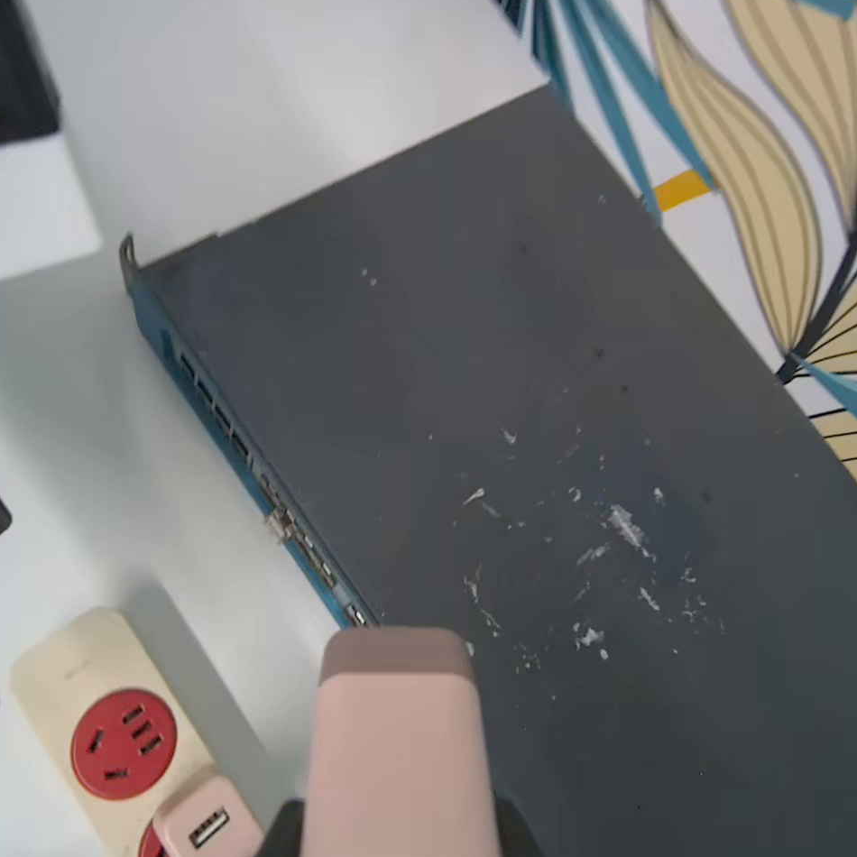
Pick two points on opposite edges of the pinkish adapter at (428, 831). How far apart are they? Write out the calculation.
Actual span ≈ 2.5 cm
Edge pixels: (303, 831), (496, 831)
Span in pixels = 496 - 303 = 193 px
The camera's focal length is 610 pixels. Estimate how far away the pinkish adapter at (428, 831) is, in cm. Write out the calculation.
Depth = focal length * actual span / span in pixels = 610 * 2.5 / 193 = 7.9 cm
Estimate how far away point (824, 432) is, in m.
0.431
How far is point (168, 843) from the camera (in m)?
0.188
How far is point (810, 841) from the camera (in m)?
0.287
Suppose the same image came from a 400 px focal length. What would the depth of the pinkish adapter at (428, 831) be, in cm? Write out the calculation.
Depth = focal length * actual span / span in pixels = 400 * 2.5 / 193 = 5.2 cm
